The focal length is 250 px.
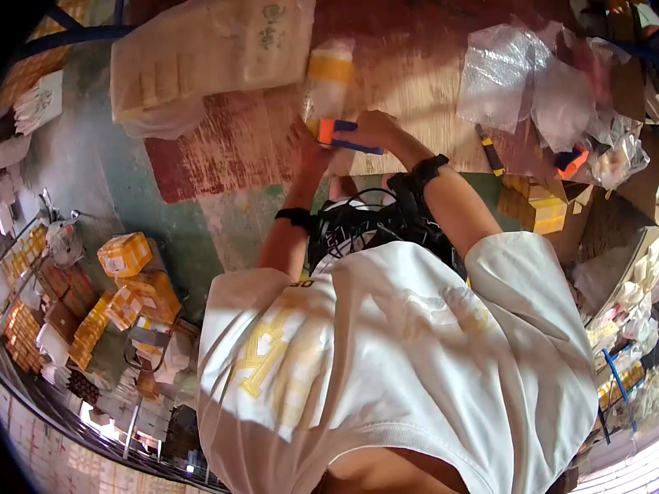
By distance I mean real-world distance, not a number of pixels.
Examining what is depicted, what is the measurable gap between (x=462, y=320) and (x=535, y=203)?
1.235 meters

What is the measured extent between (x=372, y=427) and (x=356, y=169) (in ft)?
2.010

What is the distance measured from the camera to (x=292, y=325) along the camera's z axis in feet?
0.957

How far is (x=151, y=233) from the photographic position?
5.255 feet

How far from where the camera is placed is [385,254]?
0.346 metres

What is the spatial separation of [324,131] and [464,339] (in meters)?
0.474

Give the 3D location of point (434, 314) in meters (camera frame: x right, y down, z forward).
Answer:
(0.112, 0.072, 0.248)

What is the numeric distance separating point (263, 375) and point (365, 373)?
0.358 ft

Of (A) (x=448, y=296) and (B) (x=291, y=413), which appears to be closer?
(B) (x=291, y=413)

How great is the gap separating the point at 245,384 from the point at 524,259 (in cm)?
36.3

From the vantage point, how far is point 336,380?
20.9 cm

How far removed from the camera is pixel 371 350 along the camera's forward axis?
219 millimetres

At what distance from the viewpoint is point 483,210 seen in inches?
12.98

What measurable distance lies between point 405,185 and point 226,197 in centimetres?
131.6

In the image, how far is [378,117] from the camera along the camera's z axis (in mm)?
449

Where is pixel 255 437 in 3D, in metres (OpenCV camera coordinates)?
(-0.072, 0.169, 0.174)

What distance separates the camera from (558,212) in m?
0.881

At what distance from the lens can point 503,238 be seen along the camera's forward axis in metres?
0.297

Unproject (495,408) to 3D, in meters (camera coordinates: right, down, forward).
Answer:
(0.130, 0.131, 0.140)
